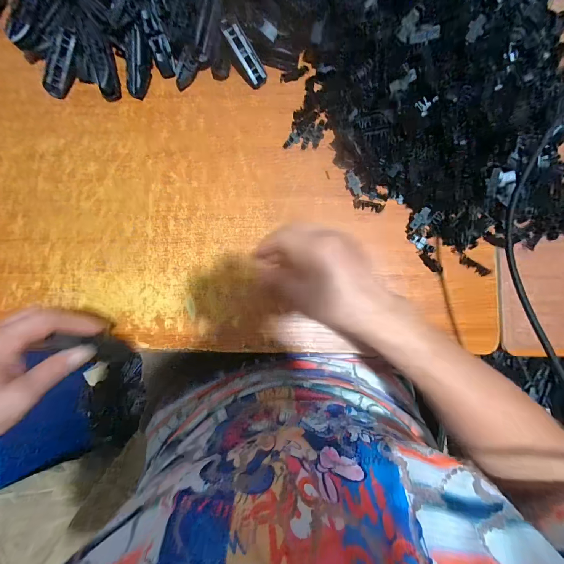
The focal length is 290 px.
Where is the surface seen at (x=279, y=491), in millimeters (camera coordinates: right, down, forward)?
(-2, 144, 202)

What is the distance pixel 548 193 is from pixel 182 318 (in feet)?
1.456

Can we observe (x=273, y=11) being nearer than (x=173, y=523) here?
No

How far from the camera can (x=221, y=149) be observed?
0.357 meters

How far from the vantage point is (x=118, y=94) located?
35.6 centimetres

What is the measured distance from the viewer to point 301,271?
26.1 centimetres

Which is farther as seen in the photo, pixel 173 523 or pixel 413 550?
pixel 173 523

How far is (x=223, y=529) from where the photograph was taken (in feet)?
0.619

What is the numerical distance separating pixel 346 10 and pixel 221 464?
45.1 cm

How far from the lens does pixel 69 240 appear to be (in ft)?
1.158

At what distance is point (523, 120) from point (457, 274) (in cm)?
15.9

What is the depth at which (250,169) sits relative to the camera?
355 mm

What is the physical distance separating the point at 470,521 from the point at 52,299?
1.440 ft

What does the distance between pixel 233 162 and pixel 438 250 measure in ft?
0.871

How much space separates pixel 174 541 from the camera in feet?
0.606

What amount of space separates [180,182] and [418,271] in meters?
0.303

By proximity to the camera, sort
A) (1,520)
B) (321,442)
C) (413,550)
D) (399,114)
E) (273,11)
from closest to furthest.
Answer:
(413,550) → (321,442) → (399,114) → (273,11) → (1,520)

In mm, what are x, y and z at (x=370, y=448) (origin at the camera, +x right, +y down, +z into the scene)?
(69, 130, 229)

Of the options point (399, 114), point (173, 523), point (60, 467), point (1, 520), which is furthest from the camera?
point (60, 467)

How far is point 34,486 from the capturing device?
634 mm

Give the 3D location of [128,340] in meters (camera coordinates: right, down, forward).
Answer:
(-0.177, 0.068, 0.340)

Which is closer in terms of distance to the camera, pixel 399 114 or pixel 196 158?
pixel 399 114

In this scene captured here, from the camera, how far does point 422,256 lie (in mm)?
345
